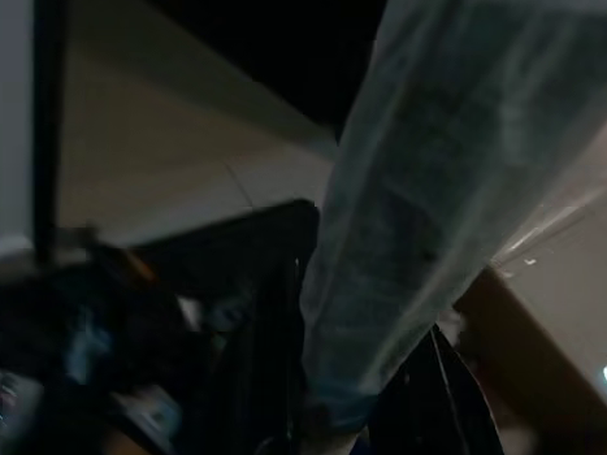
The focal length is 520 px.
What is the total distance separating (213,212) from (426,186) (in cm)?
80.4

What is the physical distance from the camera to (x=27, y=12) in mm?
442

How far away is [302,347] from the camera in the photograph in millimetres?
71

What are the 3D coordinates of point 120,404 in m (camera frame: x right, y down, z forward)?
(-0.224, 0.216, 0.623)

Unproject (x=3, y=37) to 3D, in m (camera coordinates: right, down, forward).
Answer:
(-0.266, -0.168, 0.449)

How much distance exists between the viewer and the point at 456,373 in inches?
2.91

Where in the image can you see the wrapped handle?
(462, 163)

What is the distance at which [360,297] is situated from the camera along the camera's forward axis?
0.06m

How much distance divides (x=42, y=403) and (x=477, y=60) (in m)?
0.66

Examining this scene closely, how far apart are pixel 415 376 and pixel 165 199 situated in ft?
2.58

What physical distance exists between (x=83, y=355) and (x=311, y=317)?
1.996 feet

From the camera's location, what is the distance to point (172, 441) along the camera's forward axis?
63.2 cm

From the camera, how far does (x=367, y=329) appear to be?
0.06 m

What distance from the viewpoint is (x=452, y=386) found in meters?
0.07

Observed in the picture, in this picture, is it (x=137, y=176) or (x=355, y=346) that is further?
(x=137, y=176)

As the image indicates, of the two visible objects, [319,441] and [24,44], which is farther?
[24,44]

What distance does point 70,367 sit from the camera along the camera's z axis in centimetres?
60.2

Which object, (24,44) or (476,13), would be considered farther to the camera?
(24,44)
